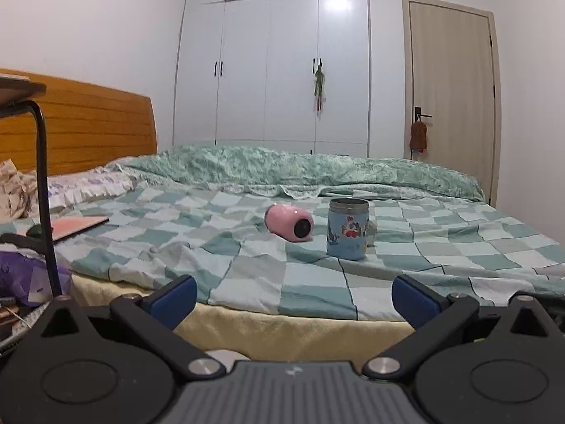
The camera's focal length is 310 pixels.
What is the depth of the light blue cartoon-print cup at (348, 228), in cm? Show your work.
True size: about 7.5 cm
Opposite edges: (327, 227), (367, 229)
Apparent size = sqrt((367 - 327)^2 + (229 - 227)^2) = 40 px
Distance from the camera = focal length * true size / apparent size = 310 * 7.5 / 40 = 58.1 cm
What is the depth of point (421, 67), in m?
2.22
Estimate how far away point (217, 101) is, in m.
2.47
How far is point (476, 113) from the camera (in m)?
2.21
